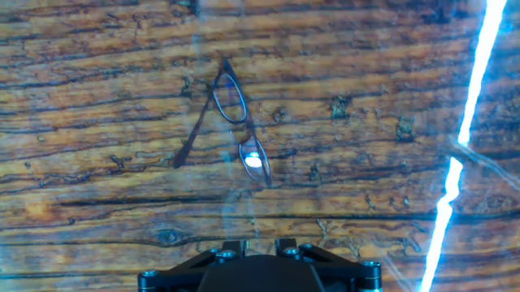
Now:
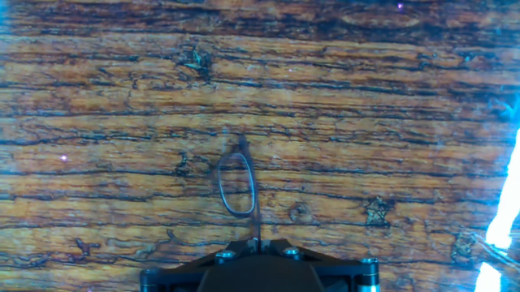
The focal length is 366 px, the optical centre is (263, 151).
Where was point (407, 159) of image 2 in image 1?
[359, 63]
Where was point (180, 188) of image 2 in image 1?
[187, 106]
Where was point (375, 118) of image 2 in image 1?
[333, 32]
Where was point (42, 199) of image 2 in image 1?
[79, 128]
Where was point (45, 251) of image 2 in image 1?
[88, 168]
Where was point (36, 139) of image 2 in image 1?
[66, 79]
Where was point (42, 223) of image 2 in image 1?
[82, 147]
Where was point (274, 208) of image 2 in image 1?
[261, 113]
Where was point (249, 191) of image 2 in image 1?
[240, 103]
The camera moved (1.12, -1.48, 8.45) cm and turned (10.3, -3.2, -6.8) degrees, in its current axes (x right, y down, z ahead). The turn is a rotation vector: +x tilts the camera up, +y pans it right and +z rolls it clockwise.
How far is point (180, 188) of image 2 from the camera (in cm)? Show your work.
Match in image 1: (187, 106)
Lens distortion: small
Corrected for the turn = (187, 106) rotated by (-10.3, 3.2, 6.8) degrees = (210, 165)
Disparity in x = 210 - 180 = 30 px
Pixels from centre = 210 - 263 = -53 px
Depth = (focal length · move right - pixels from centre · move ahead) / disparity = (366 · 1.12 - (-53) · 8.45) / 30 = (409.92 - (-447.85)) / 30 = 857.77 / 30 = 28.6 cm
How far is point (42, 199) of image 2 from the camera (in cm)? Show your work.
Match in image 1: (79, 128)
Lens distortion: small
Corrected for the turn = (79, 128) rotated by (-10.3, 3.2, 6.8) degrees = (104, 174)
Disparity in x = 104 - 42 = 62 px
Pixels from centre = 104 - 263 = -159 px
Depth = (focal length · move right - pixels from centre · move ahead) / disparity = (366 · 1.12 - (-159) · 8.45) / 62 = (409.92 - (-1343.55)) / 62 = 1753.47 / 62 = 28.3 cm
